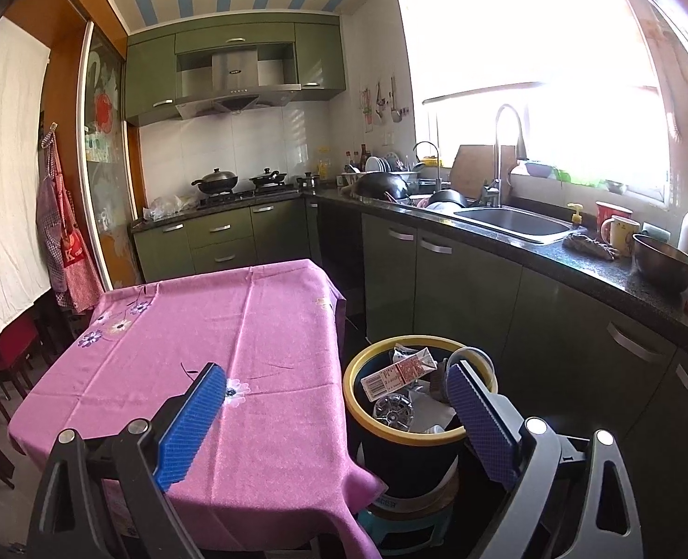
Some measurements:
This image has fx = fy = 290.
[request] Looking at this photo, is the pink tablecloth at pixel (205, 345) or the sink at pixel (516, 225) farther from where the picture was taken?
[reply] The sink
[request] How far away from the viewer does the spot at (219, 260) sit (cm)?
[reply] 190.1 cm
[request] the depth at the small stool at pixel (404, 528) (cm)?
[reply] 45.1 cm
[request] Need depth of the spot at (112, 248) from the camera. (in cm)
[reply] 126.6 cm
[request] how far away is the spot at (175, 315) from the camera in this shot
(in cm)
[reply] 52.8 cm
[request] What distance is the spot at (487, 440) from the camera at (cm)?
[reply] 7.5 cm
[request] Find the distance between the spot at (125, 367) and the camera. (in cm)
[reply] 36.1 cm
